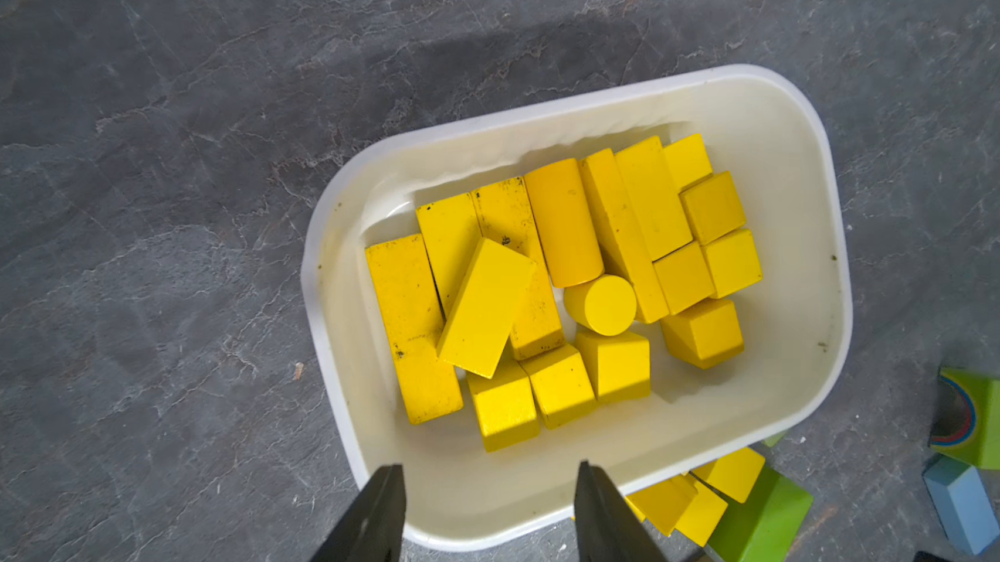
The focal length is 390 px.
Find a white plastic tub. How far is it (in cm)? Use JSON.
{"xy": [483, 497], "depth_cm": 18.2}
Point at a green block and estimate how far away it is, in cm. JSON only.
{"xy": [757, 529], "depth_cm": 23.4}
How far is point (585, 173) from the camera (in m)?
0.207
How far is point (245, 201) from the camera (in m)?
0.202
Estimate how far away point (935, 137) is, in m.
0.281
